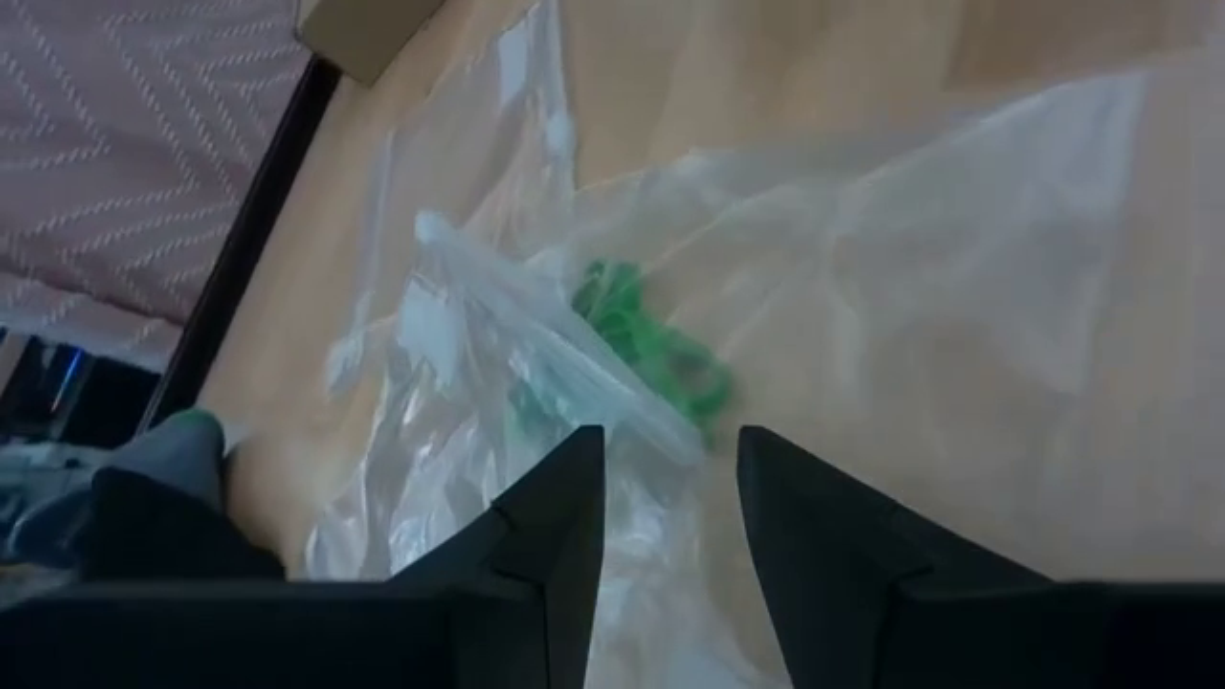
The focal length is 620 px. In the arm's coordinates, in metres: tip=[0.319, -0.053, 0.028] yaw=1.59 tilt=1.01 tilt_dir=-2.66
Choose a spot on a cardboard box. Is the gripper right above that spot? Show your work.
Cardboard box: pixel (355, 31)
Where the gripper would land: (751, 500)
Offset right in the image ≈ -0.207 m
Offset up in the image ≈ 0.310 m
Image right, in the arm's axes = (cos(yaw), sin(yaw)) = (cos(1.59), sin(1.59)) = (-0.019, 1.000)
Image up, in the arm's axes = (-sin(yaw), cos(yaw)) = (-1.000, -0.019)
Move = offset right × image right + offset up × image up = -0.207 × (-0.019, 1.000) + 0.310 × (-1.000, -0.019) = (-0.306, -0.213) m
Goal = tip + move = (0.319, -0.053) + (-0.306, -0.213) = (0.013, -0.266) m
Distance to move = √((-0.306)² + (-0.213)²) = 0.373 m
Lined up (within 0.02 m)? 0.373 ≥ 0.02, so no
